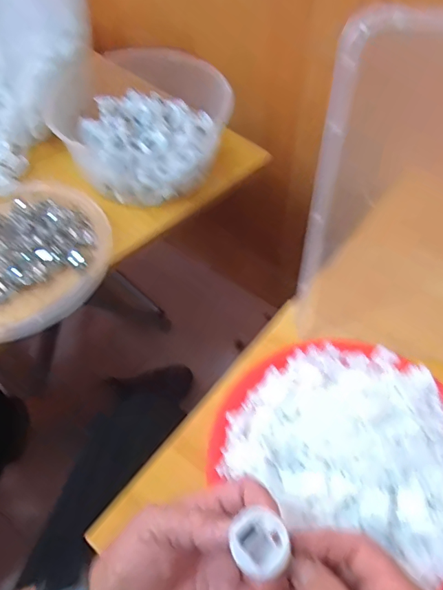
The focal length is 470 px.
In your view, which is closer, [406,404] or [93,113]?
[406,404]

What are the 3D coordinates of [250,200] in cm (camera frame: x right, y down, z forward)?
(7.6, -24.7, 122.3)

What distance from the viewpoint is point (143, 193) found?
609 mm

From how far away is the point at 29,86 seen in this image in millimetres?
650

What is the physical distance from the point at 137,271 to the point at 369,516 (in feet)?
3.01

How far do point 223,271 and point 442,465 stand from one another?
0.94 m

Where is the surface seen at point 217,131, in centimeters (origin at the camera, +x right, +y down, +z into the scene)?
(-0.6, -20.9, 59.8)

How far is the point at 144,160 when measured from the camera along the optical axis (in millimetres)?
619

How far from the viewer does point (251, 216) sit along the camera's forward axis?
4.083ft

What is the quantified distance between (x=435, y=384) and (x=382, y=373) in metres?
0.04

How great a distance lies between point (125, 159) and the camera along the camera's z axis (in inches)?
23.80

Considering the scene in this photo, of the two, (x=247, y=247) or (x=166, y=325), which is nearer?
(x=166, y=325)

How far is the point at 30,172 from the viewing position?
0.66m

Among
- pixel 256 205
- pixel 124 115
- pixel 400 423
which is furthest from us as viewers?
pixel 256 205

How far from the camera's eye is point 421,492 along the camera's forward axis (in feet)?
1.20

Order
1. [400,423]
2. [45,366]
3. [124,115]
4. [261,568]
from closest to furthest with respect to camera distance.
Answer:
[261,568] < [400,423] < [124,115] < [45,366]

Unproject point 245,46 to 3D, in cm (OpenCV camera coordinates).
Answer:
(5.9, -60.4, 113.6)

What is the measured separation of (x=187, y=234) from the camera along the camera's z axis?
47.41 inches

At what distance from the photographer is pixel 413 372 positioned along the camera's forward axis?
1.407 feet

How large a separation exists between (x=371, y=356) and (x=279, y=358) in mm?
88

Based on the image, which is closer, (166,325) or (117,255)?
(117,255)

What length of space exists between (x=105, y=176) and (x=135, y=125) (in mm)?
83

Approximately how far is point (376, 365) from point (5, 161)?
0.56 m
